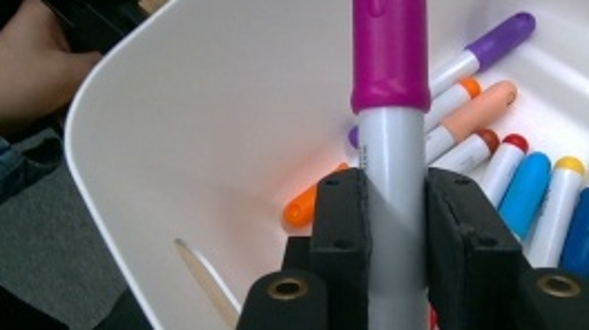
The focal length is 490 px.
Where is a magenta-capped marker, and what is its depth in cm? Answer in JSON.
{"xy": [389, 74], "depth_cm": 9.3}
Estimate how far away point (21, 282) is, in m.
1.040
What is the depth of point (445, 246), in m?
0.081
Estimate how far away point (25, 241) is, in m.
1.084
